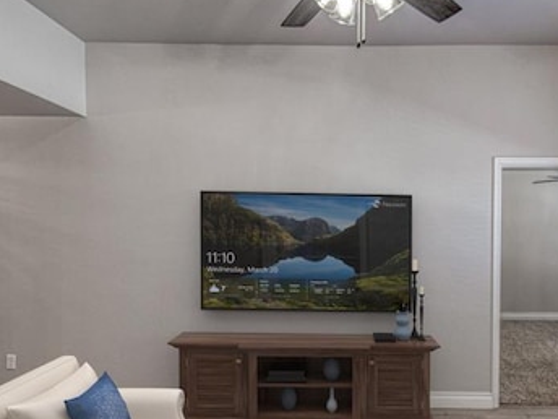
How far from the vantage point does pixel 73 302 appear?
14.6ft

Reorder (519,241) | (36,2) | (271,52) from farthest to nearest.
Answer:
(519,241), (271,52), (36,2)

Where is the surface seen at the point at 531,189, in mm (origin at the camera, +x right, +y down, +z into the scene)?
(4177, -330, 7908)

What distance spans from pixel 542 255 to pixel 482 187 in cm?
466

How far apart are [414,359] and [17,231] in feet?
11.5

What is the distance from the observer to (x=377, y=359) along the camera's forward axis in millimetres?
3759

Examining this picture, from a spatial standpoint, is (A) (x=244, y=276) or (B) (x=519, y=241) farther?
(B) (x=519, y=241)

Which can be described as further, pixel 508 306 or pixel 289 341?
pixel 508 306

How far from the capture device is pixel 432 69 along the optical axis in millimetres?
4192

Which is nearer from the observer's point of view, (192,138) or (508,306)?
(192,138)

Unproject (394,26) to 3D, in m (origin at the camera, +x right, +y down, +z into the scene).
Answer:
(0.91, -1.42, 3.85)

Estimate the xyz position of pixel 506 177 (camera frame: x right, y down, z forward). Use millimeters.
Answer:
(3784, -517, 7963)

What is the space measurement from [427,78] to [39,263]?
3689 millimetres

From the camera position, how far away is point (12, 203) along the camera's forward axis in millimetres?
4528

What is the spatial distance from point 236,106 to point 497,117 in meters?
2.24

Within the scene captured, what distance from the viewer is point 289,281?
164 inches

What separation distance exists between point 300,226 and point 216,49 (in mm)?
1680

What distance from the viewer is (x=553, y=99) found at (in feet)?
13.4

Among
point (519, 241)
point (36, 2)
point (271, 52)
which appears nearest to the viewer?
point (36, 2)

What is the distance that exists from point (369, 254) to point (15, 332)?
10.2ft

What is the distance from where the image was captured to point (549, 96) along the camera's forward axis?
13.4 feet

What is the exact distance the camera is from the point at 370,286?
13.5 ft

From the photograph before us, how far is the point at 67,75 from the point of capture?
4.19 m
